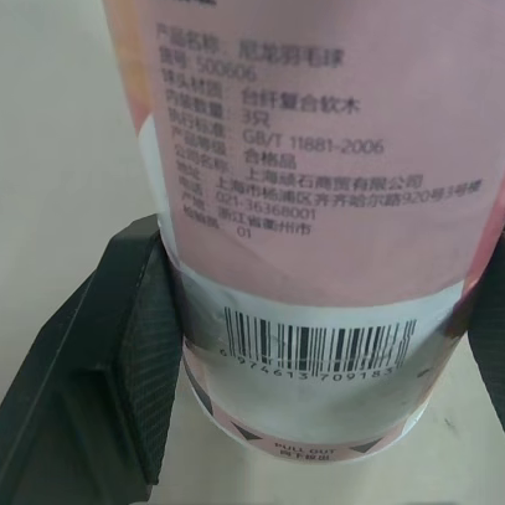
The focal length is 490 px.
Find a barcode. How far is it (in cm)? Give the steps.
Pixel: (314, 350)
Edge pixels: (227, 338), (407, 349)
Span in the image = √((407 − 227)² + (349 − 338)²) = 180 px
Physical span ≈ 2.5 cm
Distance from the camera = focal length × physical span / span in the image = 490 × 2.5 / 180 = 6.8 cm
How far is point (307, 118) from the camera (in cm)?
5.1
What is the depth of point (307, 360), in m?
0.066
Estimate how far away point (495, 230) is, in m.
0.063
